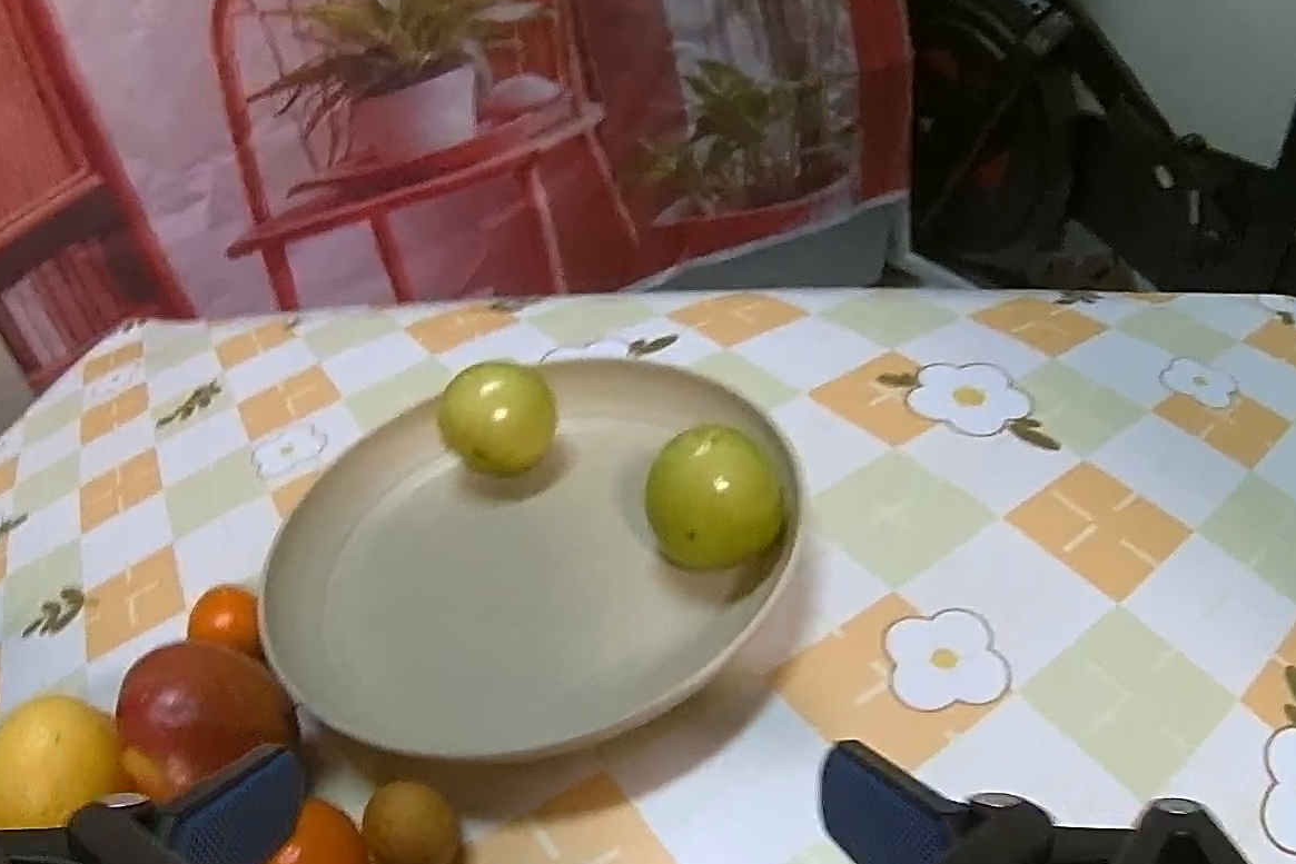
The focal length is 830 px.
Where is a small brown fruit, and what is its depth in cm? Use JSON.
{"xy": [412, 830], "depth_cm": 21.3}
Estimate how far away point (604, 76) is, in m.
0.869
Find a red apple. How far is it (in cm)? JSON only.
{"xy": [200, 707], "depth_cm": 22.0}
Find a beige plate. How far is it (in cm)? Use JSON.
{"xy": [512, 646], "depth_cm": 27.8}
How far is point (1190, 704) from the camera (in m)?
0.198
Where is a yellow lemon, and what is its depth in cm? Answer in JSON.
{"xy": [45, 763], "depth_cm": 22.4}
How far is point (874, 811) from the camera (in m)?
0.110
